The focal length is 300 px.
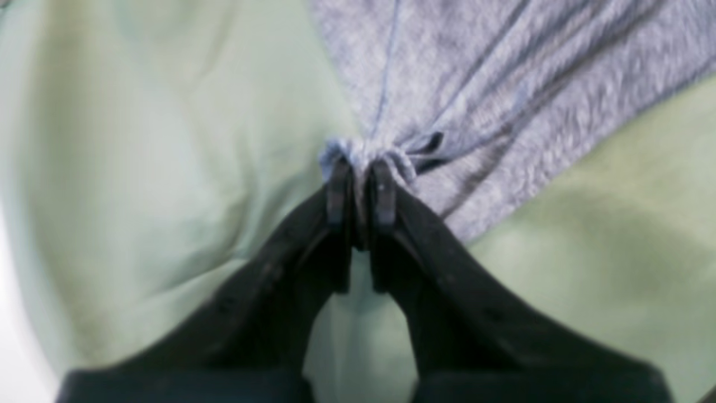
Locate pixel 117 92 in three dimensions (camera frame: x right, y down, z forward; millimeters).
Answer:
(-152, -70, 186)

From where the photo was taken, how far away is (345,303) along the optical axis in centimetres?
18.6

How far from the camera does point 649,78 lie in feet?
0.514

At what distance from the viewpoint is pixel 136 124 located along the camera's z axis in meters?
0.186

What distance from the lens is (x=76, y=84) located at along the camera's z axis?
0.615ft

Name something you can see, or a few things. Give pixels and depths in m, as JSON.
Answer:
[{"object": "green cloth", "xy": [140, 167], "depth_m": 0.188}, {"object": "fabric", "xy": [503, 84], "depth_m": 0.162}]

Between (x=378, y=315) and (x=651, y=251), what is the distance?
0.162 meters

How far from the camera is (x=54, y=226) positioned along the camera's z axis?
0.191m

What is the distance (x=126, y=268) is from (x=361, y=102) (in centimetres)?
18.1

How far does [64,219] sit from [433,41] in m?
0.250

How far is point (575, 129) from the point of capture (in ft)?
0.520

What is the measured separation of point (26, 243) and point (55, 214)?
28 mm

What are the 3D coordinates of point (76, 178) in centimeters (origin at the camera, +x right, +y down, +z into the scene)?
(-18.1, -1.7, 18.9)

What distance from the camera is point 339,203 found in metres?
0.091

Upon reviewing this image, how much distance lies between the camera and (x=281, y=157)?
182 millimetres
